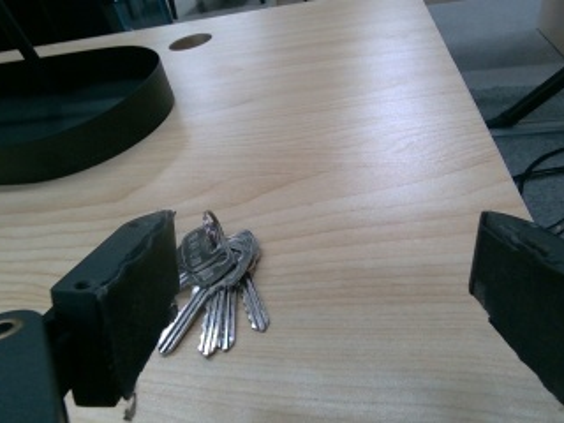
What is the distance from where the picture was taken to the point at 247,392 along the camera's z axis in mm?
125

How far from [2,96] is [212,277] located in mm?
375

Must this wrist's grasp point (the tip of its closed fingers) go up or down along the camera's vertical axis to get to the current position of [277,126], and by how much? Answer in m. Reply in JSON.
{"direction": "up", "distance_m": 0.062}

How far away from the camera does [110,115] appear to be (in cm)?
24.8

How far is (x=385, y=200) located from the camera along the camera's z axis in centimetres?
17.9

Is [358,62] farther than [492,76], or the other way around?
[492,76]

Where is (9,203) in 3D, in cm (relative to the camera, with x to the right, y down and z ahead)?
(-17.0, -0.5, 24.3)

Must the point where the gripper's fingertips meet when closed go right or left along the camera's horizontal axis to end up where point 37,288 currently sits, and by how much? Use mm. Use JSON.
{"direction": "left", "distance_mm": 126}

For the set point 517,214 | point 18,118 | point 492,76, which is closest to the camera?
point 517,214

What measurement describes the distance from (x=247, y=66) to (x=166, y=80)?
3.05 inches

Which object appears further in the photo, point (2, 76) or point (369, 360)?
point (2, 76)

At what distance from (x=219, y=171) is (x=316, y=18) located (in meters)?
0.272

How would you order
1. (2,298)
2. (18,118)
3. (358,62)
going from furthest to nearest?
(18,118)
(358,62)
(2,298)

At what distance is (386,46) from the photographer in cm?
31.6

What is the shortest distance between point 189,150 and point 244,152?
0.040 metres

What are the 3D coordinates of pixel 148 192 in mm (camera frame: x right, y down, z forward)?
(-76, -11, 222)

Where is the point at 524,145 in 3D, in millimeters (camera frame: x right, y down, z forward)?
(827, -226, 1274)

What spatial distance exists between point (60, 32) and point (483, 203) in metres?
1.170

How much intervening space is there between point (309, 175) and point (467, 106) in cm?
10.8

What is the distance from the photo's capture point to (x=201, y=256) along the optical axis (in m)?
0.166

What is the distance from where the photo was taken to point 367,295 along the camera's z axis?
143 mm

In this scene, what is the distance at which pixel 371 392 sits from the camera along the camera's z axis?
0.117m

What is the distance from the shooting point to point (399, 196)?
17.9cm

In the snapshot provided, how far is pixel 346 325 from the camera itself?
0.136m

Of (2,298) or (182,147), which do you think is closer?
(2,298)

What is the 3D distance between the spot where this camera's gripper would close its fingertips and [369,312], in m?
0.044

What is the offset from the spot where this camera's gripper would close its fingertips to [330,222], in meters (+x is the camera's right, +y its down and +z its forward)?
(0.010, -0.001, 0.063)
